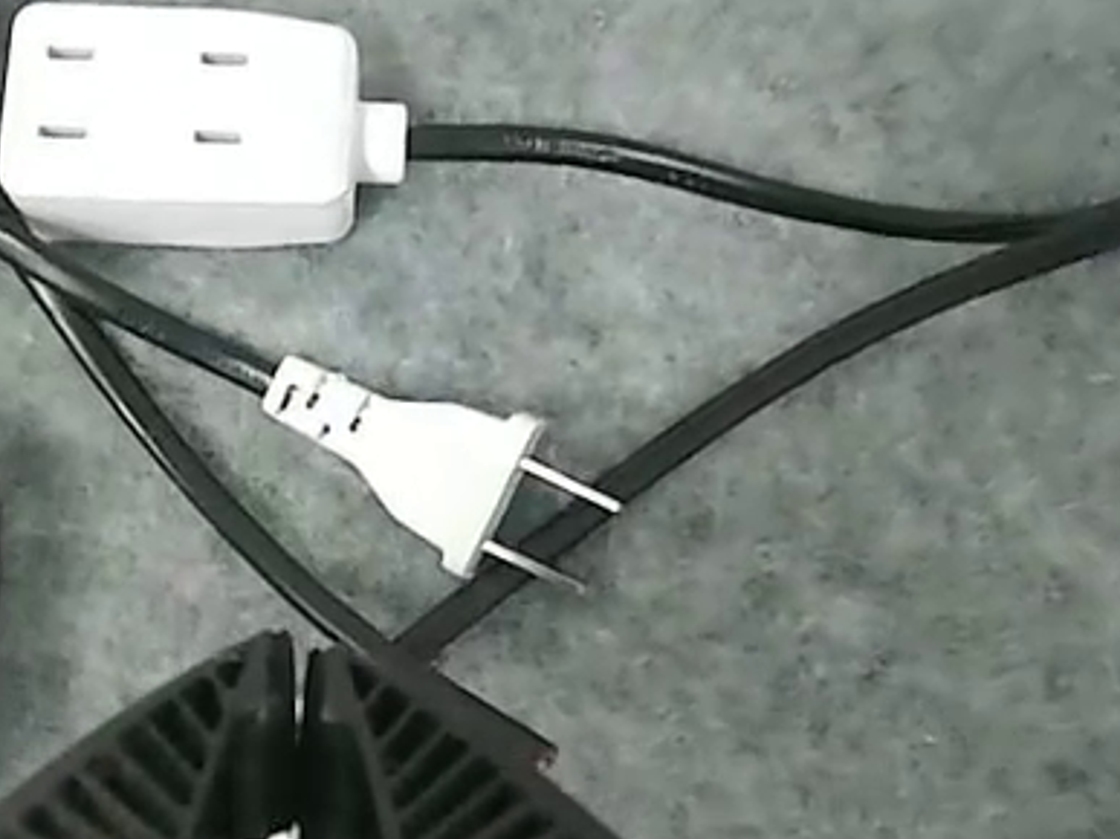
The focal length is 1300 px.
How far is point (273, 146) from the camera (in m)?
0.182
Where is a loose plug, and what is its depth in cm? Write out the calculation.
Position in the image: (435, 464)
Opposite edges: (391, 515), (482, 410)
Size in the image = sqrt((482 - 391)^2 + (515 - 410)^2) = 139 px
True size: about 1.9 cm
Distance = focal length * true size / size in the image = 1300 * 1.9 / 139 = 17.8 cm
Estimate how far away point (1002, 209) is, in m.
0.197
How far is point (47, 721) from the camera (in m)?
0.188
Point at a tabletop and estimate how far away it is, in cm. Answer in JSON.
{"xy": [956, 640], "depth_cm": 18.6}
